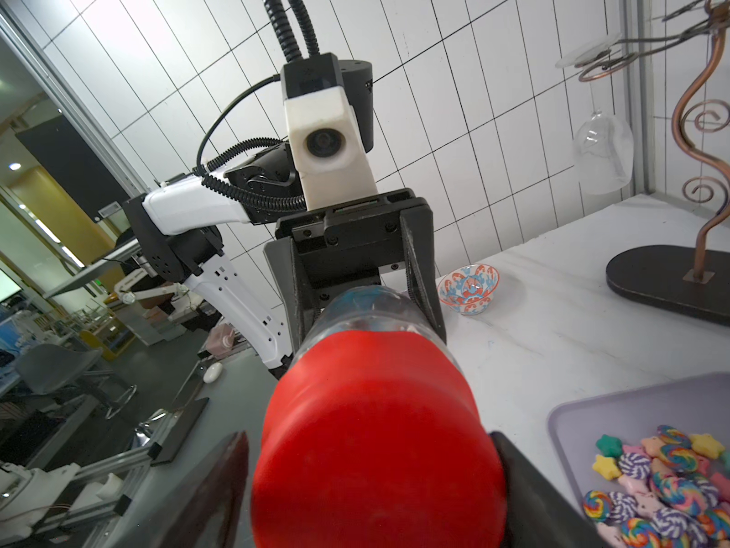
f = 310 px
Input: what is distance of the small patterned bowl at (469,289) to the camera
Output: 25.3in
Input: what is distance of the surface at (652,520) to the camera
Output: 11.2in
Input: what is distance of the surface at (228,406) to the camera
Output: 29.7in
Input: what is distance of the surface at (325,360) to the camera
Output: 3.2in
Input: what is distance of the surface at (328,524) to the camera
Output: 2.7in
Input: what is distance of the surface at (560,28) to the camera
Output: 22.4in
